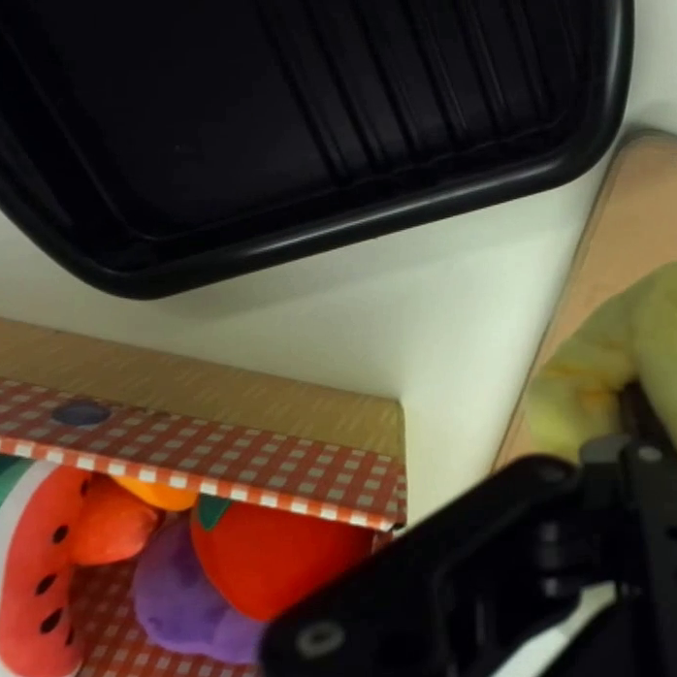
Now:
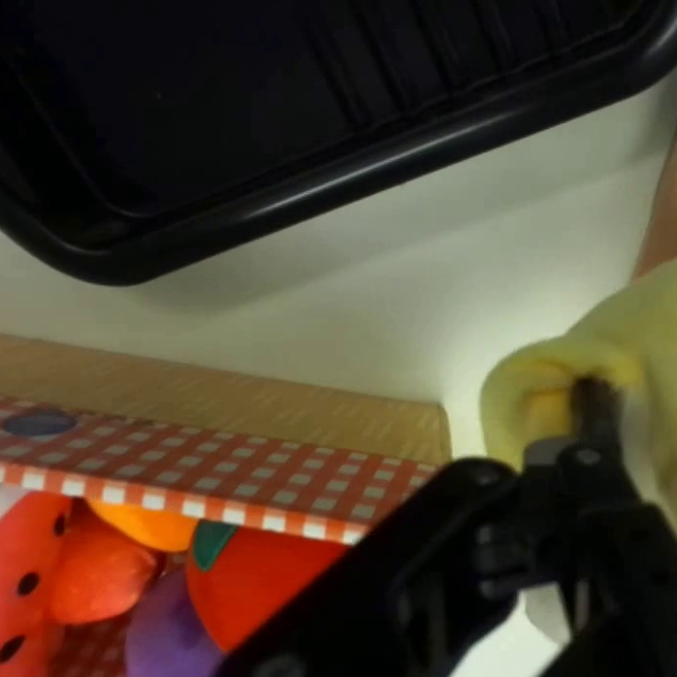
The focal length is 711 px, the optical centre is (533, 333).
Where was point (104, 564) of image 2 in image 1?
[117, 518]
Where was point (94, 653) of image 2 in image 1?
[99, 588]
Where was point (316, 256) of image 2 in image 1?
[302, 279]
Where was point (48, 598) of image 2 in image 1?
[72, 545]
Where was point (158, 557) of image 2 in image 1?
[159, 513]
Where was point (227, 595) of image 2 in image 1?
[226, 549]
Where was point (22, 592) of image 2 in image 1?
[56, 540]
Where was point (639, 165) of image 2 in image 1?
[562, 230]
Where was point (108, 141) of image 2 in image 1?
[131, 178]
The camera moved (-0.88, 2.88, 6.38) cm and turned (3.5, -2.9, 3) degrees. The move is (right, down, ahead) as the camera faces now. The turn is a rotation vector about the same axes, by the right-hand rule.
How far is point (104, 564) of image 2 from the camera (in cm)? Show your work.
In image 1: (117, 518)
Lens distortion: small
Without the rotation = (117, 518) rotated by (-3.5, 2.9, -3) degrees = (168, 580)
Shift in x = 168 - 104 = 64 px
Pixels from centre = 168 - 533 = -365 px
Depth = (focal length * move right - pixels from centre * move ahead) / shift = (711 * (-0.88) - (-365) * 6.38) / 64 = (-625.68 - (-2328.7)) / 64 = 1703.02 / 64 = 26.6 cm
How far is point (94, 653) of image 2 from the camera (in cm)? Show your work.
In image 1: (99, 588)
Lens distortion: small
Without the rotation = (99, 588) rotated by (-3.5, 2.9, -3) degrees = (152, 652)
Shift in x = 152 - 94 = 58 px
Pixels from centre = 152 - 533 = -381 px
Depth = (focal length * move right - pixels from centre * move ahead) / shift = (711 * (-0.88) - (-381) * 6.38) / 58 = (-625.68 - (-2430.78)) / 58 = 1805.1 / 58 = 31.1 cm
